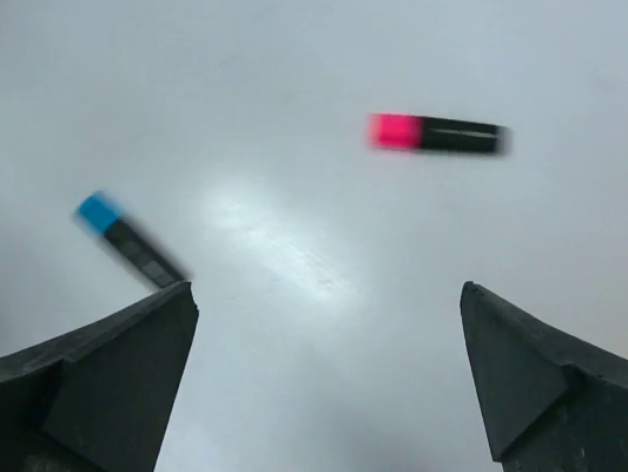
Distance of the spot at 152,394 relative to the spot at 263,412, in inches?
approx. 9.4 in

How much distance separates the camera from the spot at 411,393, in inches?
approx. 13.0 in

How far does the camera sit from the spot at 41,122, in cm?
approx. 41.1 cm

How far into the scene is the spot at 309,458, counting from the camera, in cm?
approx. 33.1 cm

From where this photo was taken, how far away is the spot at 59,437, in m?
approx. 0.083 m

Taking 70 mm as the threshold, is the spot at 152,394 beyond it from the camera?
yes

